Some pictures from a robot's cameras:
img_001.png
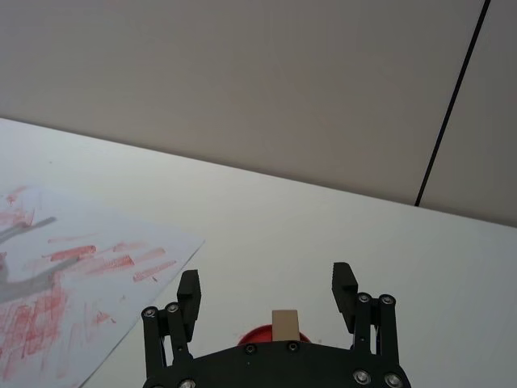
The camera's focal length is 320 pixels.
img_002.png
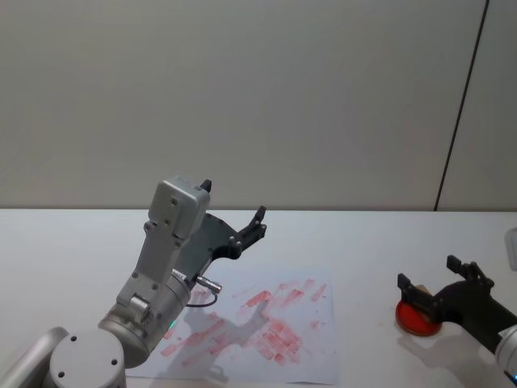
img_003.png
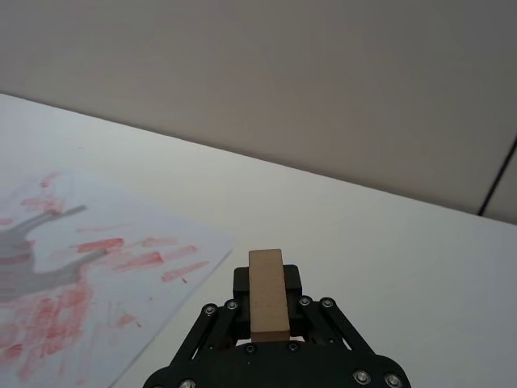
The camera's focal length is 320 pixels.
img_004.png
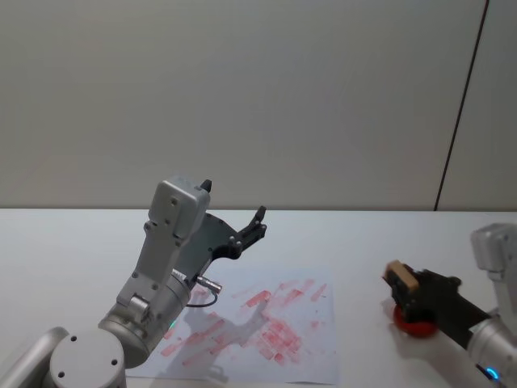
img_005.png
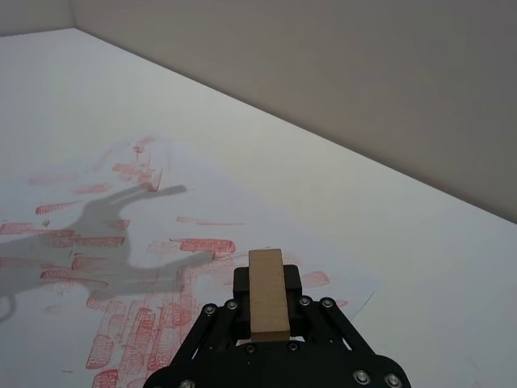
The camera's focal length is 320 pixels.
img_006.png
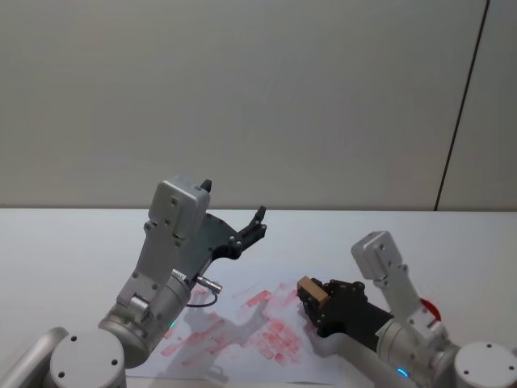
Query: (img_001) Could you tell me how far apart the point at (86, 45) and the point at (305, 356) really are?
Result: The distance is about 53.8cm.
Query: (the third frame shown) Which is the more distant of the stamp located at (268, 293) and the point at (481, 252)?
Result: It would be the point at (481, 252).
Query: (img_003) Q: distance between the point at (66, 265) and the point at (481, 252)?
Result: 38.8cm or so.
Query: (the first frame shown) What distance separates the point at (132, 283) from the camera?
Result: 29.5cm.
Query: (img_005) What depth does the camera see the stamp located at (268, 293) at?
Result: Roughly 14.5cm.
